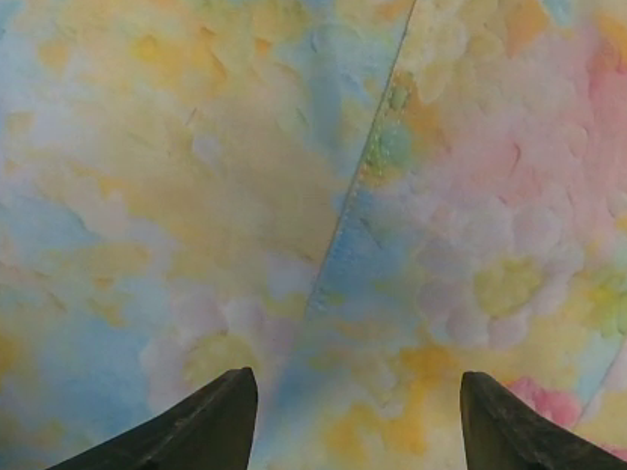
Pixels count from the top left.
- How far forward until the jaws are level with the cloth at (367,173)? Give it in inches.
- approximately 2.2 inches
